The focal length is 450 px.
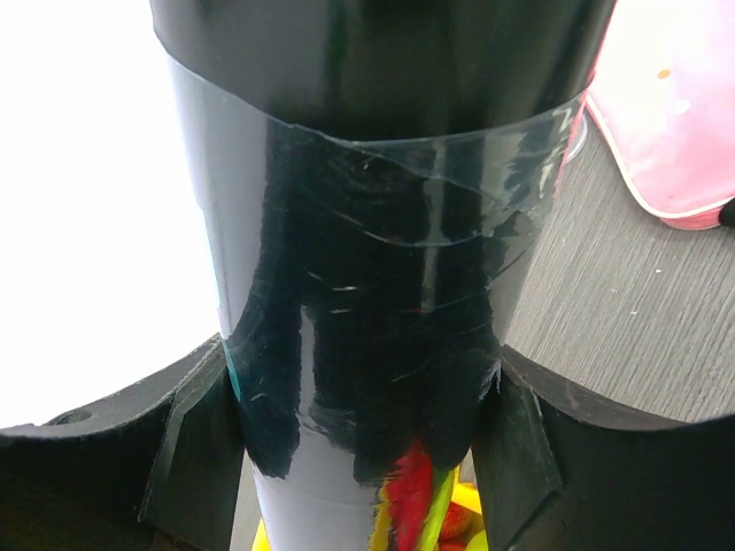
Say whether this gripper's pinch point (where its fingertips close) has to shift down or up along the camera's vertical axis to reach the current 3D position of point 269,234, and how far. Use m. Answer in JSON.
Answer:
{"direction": "up", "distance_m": 0.025}

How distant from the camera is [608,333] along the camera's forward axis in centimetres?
32.7

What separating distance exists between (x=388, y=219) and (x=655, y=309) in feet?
1.041

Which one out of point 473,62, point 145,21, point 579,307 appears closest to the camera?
point 473,62

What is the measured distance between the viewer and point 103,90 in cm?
54.9

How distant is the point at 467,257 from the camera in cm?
7.1

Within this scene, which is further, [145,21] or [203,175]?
[145,21]

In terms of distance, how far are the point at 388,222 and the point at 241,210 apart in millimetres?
23

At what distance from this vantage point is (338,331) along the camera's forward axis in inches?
2.99

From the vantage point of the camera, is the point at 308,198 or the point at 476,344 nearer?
the point at 308,198

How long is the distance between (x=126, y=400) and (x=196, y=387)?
0.013 meters

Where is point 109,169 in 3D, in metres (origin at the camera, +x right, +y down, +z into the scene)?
(-0.335, -0.141, 0.578)

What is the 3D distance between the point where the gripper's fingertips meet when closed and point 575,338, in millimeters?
253

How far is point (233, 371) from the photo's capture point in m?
0.099

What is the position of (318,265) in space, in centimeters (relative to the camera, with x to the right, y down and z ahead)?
(-0.8, -0.2, 6.9)

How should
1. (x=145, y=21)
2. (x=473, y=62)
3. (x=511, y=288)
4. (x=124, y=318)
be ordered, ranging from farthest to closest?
(x=124, y=318) > (x=145, y=21) > (x=511, y=288) > (x=473, y=62)

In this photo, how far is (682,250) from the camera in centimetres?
31.1

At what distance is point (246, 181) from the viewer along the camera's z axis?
0.066 m

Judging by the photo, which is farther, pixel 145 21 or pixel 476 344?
pixel 145 21

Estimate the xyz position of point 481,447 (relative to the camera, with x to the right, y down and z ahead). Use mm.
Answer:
(29, 43, 115)

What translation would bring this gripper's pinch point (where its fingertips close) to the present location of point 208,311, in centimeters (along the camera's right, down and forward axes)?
(-25.1, 3.5, 56.5)

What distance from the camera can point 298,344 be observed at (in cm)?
8.0

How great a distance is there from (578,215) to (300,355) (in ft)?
1.163

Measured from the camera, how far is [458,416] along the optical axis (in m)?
0.098

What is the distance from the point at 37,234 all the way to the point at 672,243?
2.212 feet

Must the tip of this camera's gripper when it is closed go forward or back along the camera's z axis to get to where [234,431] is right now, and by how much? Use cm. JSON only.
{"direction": "back", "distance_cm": 3.4}

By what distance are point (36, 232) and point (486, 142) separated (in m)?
0.657
